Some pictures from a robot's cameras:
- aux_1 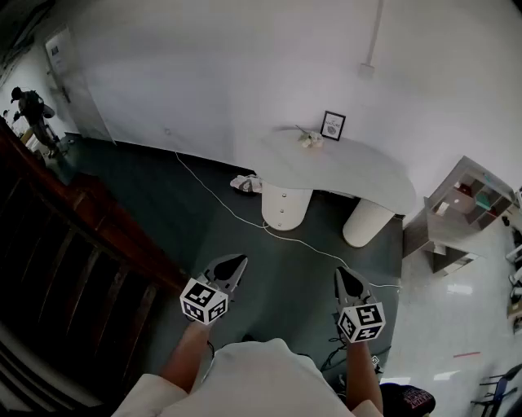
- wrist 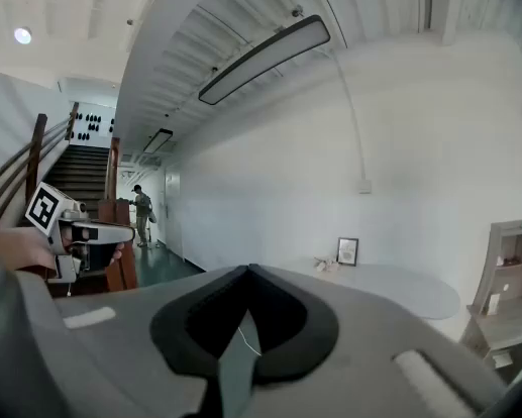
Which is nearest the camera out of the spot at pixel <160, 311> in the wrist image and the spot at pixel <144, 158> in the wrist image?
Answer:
spot at pixel <160, 311> in the wrist image
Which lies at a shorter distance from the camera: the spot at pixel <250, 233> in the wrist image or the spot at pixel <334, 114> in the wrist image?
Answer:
spot at pixel <334, 114> in the wrist image
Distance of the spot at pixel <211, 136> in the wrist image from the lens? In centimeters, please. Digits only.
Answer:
218
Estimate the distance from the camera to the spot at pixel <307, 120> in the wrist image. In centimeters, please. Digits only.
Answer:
126
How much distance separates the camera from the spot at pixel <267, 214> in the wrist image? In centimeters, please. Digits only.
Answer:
162
